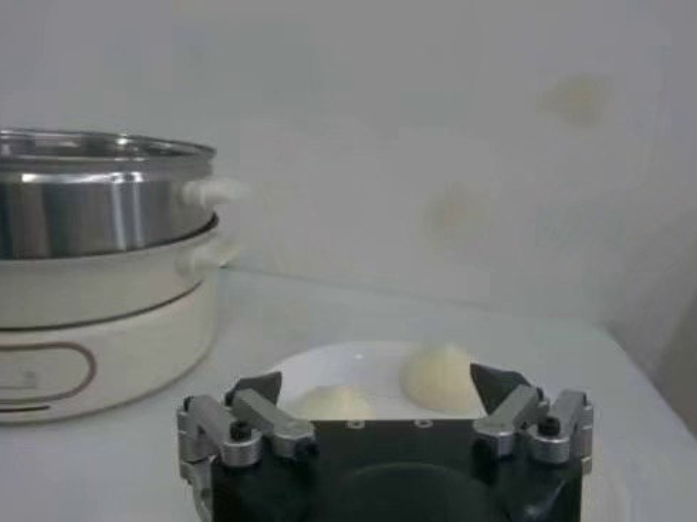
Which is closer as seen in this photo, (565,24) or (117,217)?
(117,217)

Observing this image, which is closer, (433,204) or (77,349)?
(77,349)

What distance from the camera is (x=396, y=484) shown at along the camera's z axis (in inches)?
5.16

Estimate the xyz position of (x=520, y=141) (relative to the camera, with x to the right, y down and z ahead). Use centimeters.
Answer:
(24.8, -17.3, 67.1)

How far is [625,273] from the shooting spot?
70.0 centimetres

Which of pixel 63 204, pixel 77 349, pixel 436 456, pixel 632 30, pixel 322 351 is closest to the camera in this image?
pixel 436 456

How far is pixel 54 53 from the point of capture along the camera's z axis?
2.524ft

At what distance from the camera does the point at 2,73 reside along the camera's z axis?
78.9cm

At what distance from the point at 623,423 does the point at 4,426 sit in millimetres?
577

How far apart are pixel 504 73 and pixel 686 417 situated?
2.046 feet

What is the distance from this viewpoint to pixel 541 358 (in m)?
0.592

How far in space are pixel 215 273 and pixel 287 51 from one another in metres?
0.366

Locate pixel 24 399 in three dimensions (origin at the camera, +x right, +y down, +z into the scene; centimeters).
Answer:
(-26.3, 11.2, 37.9)

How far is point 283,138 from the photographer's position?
2.423ft

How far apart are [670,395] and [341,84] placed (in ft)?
2.351

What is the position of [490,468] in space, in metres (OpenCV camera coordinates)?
(0.043, 0.064, 0.140)

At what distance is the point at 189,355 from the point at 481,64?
0.536 meters

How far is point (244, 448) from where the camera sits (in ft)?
0.465

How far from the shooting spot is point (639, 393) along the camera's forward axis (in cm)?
52.7

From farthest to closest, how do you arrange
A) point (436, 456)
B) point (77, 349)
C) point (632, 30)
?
1. point (632, 30)
2. point (77, 349)
3. point (436, 456)

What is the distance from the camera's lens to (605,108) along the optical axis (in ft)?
2.105

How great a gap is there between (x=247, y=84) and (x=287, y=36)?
0.095m

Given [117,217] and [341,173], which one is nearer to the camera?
[117,217]
